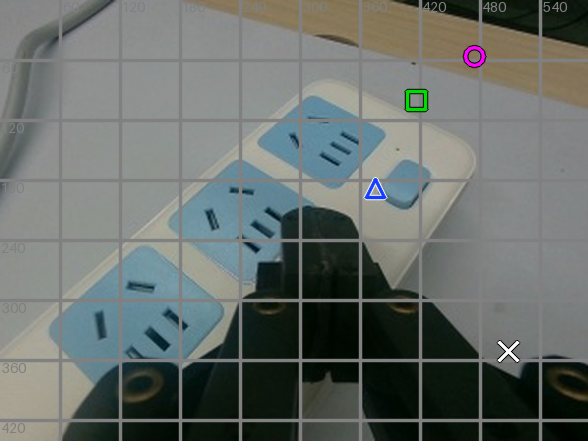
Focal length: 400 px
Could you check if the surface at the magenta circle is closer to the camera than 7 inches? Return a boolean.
false
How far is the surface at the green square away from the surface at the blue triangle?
4 inches
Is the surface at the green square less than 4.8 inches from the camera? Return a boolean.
false
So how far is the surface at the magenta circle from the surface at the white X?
7 inches
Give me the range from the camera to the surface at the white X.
5 inches
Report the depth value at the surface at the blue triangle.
5 inches
